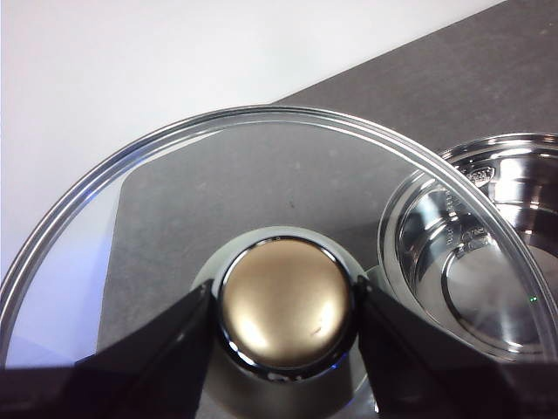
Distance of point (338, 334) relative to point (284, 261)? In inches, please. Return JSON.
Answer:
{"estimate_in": 1.0}
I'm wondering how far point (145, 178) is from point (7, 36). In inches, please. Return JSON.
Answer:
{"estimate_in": 13.0}
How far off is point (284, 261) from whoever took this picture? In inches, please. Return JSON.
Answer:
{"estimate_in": 4.5}
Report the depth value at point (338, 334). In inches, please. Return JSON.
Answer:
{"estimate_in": 4.2}
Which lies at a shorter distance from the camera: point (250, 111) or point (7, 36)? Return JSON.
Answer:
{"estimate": "point (250, 111)"}
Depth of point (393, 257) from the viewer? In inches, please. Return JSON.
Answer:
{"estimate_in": 14.5}
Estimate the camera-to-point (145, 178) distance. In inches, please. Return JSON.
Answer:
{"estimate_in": 32.9}
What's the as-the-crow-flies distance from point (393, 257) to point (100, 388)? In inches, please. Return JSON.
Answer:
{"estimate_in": 13.1}
